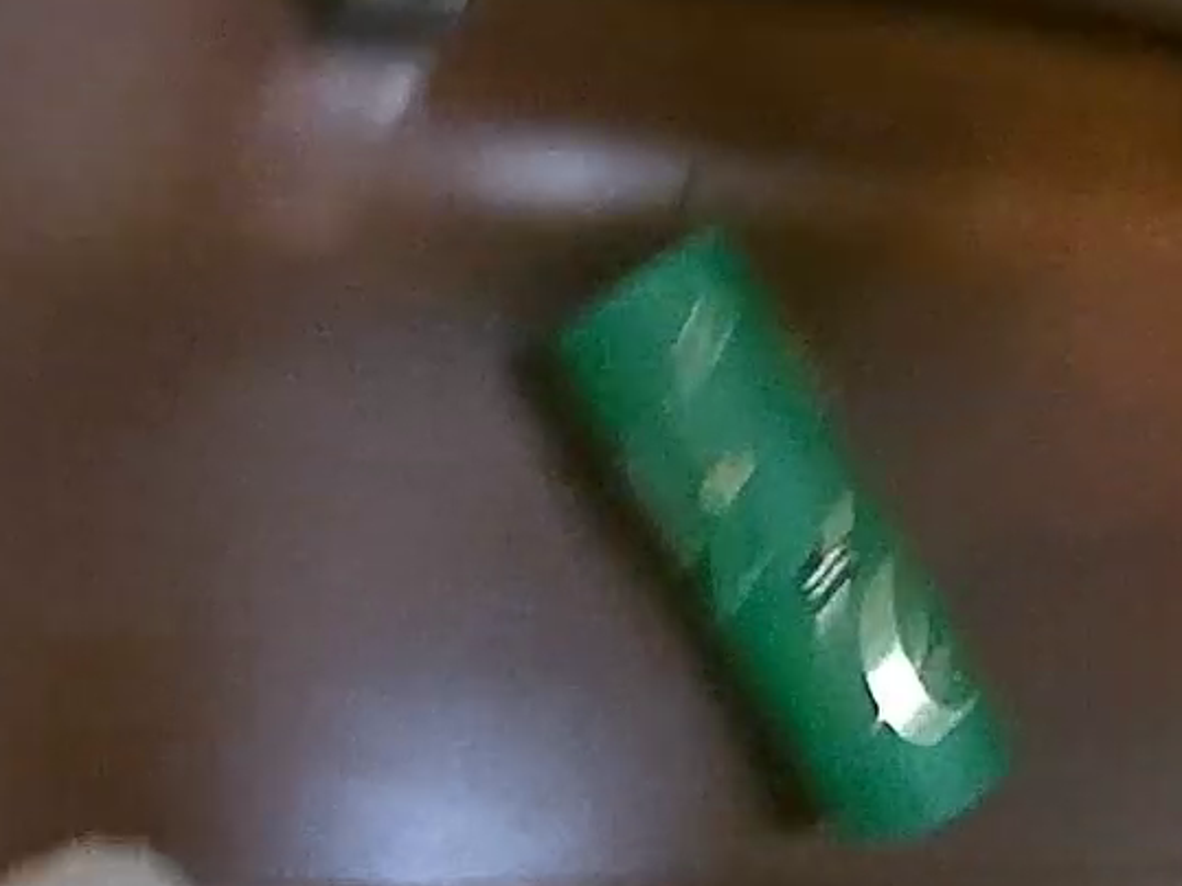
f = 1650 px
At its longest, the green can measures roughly 0.138 metres.
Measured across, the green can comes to 0.044 metres.
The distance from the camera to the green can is 0.339 metres.
